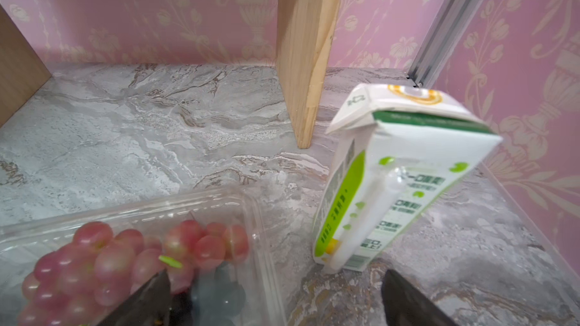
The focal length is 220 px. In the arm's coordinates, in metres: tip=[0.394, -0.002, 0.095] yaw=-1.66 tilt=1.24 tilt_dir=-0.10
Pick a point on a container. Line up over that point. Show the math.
Container: at (260, 321)
Going straight down, the gripper lands at: (268, 323)
Error right in the picture ≈ -0.005 m
Error up in the picture ≈ 0.002 m
Picture right, in the arm's axes = (cos(yaw), sin(yaw)) = (cos(-1.66), sin(-1.66)) = (-0.089, -0.996)
Picture up, in the arm's axes = (-sin(yaw), cos(yaw)) = (0.996, -0.089)
Move = error right × picture right + error up × picture up = -0.005 × (-0.089, -0.996) + 0.002 × (0.996, -0.089) = (0.002, 0.005) m
New position = tip + move = (0.394, -0.002) + (0.002, 0.005) = (0.396, 0.003) m
Distance to move = √(0.002² + 0.005²) = 0.005 m
Lined up to begin with (within 0.02 m)? 0.005 < 0.02, so yes
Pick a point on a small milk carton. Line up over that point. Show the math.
Small milk carton: at (412, 143)
Going straight down, the gripper lands at: (268, 323)
Error right in the picture ≈ 0.048 m
Error up in the picture ≈ 0.030 m
Picture right, in the arm's axes = (cos(yaw), sin(yaw)) = (cos(-1.66), sin(-1.66)) = (-0.089, -0.996)
Picture up, in the arm's axes = (-sin(yaw), cos(yaw)) = (0.996, -0.089)
Move = error right × picture right + error up × picture up = 0.048 × (-0.089, -0.996) + 0.030 × (0.996, -0.089) = (0.026, -0.050) m
New position = tip + move = (0.394, -0.002) + (0.026, -0.050) = (0.420, -0.052) m
Distance to move = √(0.026² + (-0.050)²) = 0.056 m
Lined up to begin with (within 0.02 m)? 0.056 ≥ 0.02, so no
